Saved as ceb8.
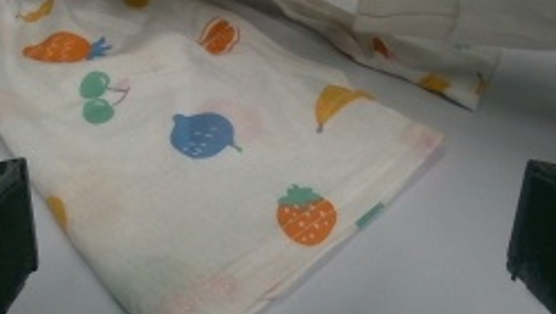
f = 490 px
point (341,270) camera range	17.8 cm
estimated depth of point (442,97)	26.3 cm
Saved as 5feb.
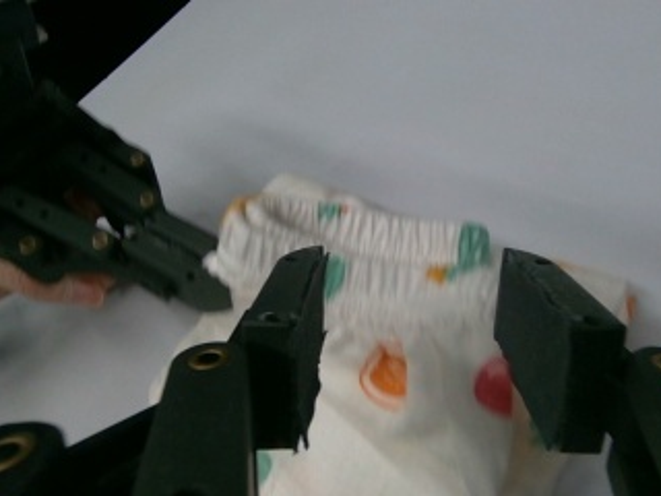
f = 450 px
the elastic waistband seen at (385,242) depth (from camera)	17.0 cm
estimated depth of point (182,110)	37.5 cm
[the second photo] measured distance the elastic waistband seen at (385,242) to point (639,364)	11.3 cm
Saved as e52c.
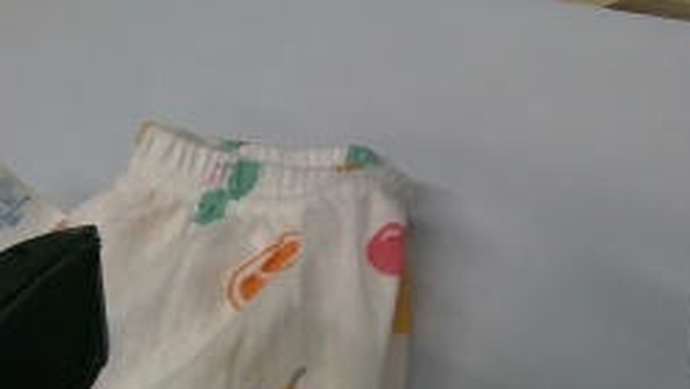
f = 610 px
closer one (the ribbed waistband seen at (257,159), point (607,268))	point (607,268)
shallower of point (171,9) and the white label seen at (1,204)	the white label seen at (1,204)
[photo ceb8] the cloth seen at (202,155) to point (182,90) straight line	4.3 cm
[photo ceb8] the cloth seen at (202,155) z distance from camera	20.2 cm
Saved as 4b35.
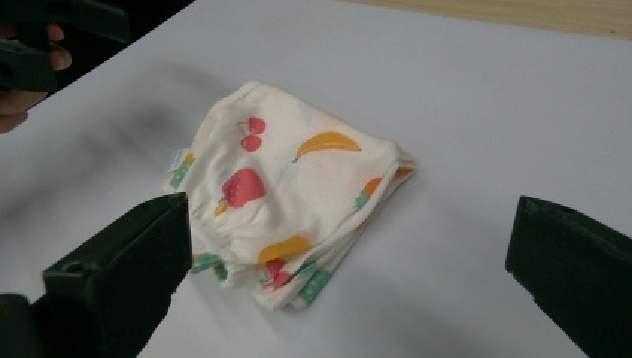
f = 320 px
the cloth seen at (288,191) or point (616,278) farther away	the cloth seen at (288,191)
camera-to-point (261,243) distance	17.6 cm
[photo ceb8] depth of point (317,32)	28.5 cm
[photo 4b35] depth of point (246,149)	23.8 cm
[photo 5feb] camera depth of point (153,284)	16.7 cm
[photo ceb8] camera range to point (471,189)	21.9 cm
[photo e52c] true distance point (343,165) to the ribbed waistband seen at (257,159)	2.8 cm
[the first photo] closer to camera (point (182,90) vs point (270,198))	point (270,198)
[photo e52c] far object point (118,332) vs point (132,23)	point (132,23)
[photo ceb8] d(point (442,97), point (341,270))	12.7 cm
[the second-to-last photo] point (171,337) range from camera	17.3 cm
